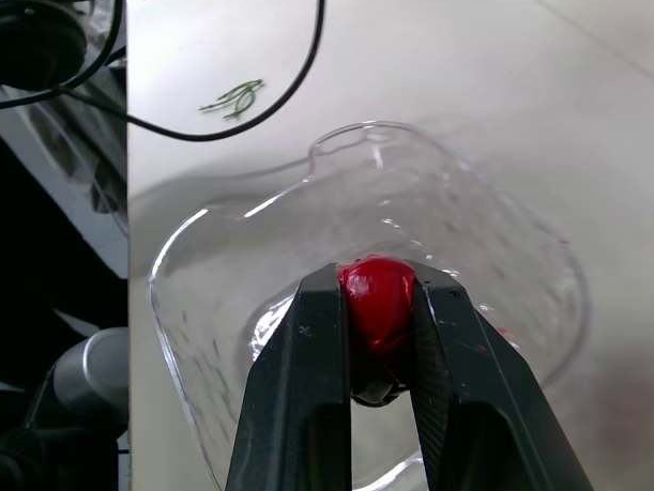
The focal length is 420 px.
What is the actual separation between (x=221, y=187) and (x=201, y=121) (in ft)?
0.303

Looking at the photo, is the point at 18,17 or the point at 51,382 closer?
the point at 18,17

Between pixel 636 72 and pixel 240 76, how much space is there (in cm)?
32.2

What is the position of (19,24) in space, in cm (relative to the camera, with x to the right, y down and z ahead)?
(-17.1, -12.4, 23.4)

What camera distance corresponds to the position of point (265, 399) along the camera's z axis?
0.199ft

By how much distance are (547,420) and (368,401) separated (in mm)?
34

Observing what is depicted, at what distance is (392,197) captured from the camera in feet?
0.894

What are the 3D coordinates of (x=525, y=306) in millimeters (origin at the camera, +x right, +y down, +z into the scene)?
(100, 31, 210)

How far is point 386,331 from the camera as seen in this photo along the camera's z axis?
0.075 metres

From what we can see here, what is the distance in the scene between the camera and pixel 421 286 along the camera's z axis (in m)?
0.078

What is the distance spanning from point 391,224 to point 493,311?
0.081 metres

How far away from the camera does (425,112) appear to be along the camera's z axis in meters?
0.308

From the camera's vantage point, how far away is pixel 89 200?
1.098m

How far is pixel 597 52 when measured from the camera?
0.300 meters

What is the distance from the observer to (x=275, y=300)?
25.4cm

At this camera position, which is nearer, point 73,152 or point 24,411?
point 24,411

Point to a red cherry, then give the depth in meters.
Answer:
[375,293], 0.077 meters

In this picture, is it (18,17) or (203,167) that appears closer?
(18,17)
